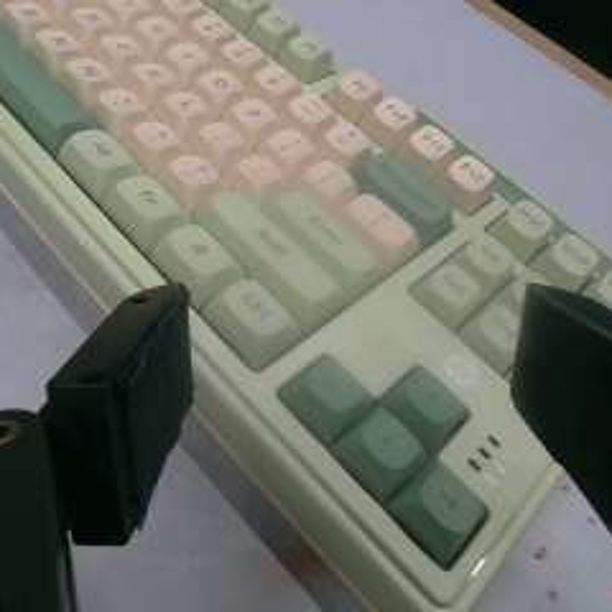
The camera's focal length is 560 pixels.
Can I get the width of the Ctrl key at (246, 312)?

2.2 centimeters.

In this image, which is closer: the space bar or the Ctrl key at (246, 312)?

The Ctrl key.

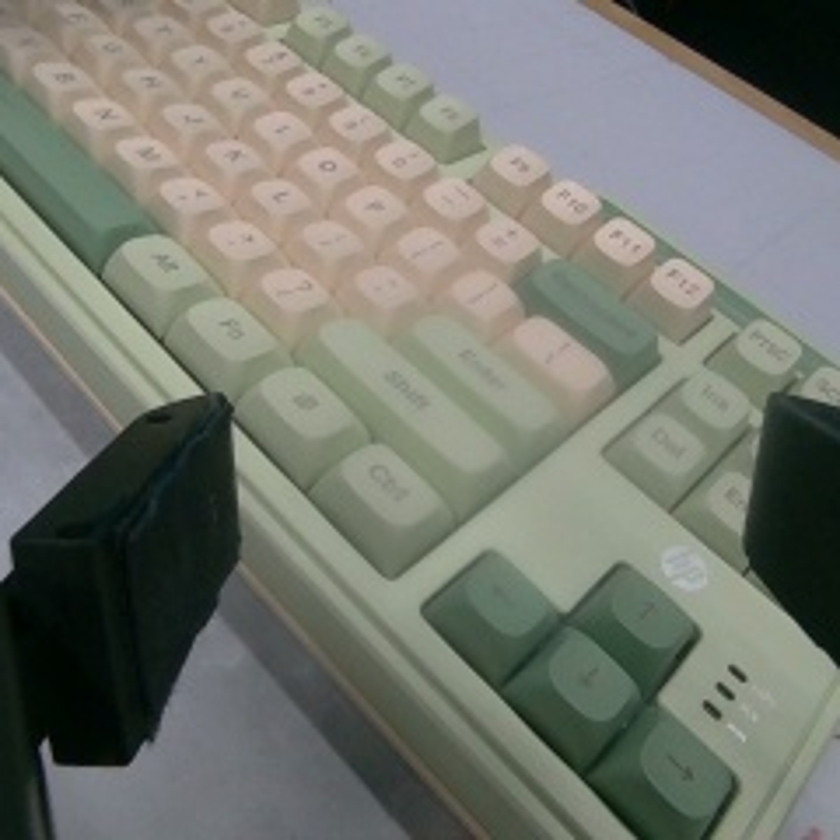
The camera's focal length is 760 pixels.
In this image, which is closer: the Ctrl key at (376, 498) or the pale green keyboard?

The Ctrl key.

